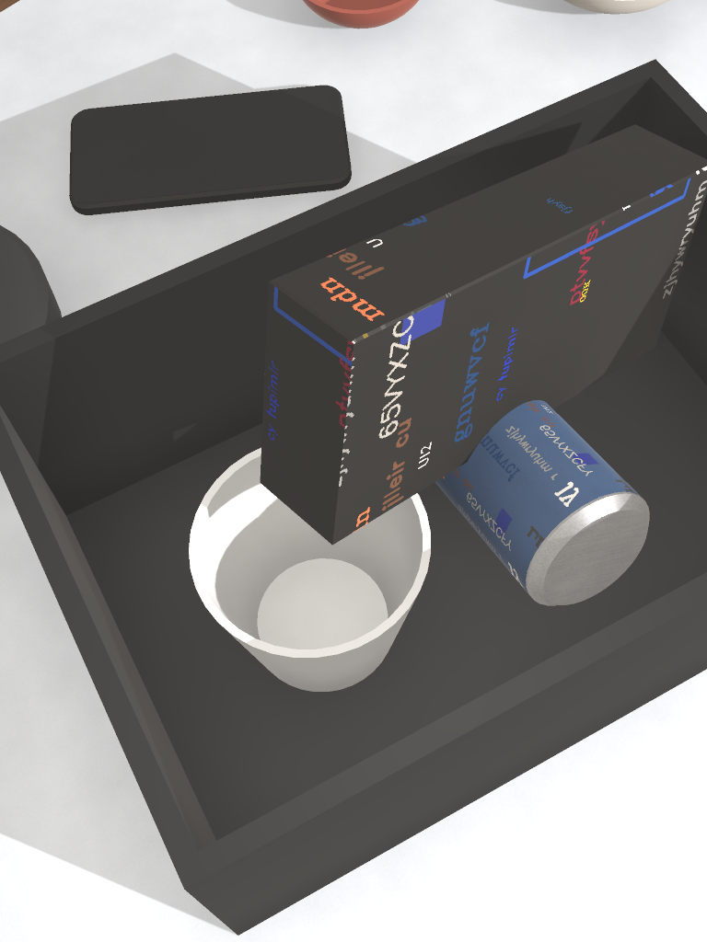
In camera coordinates, the phone seen at 208,150 has a depth of 0.594 m.
In camera coordinates, the box seen at 468,323 has a depth of 0.361 m.
In camera coordinates, the cup seen at 305,580 has a depth of 0.478 m.
In camera coordinates, point 597,195 has a depth of 0.397 m.
